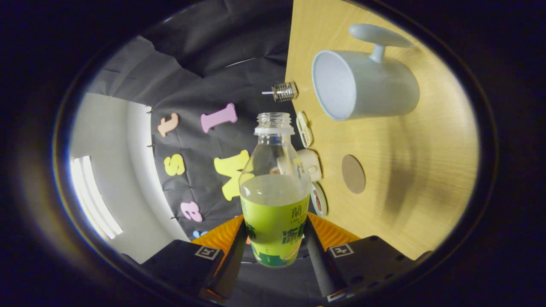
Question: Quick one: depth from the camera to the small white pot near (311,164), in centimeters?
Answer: Roughly 47.4 cm

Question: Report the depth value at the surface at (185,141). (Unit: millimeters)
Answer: Roughly 852 mm

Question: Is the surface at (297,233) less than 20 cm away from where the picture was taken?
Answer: Yes

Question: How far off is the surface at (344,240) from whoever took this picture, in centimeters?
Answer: Roughly 7.4 cm

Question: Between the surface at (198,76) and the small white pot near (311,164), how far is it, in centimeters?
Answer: Roughly 106.2 cm

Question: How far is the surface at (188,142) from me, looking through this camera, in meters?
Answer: Roughly 0.852 m

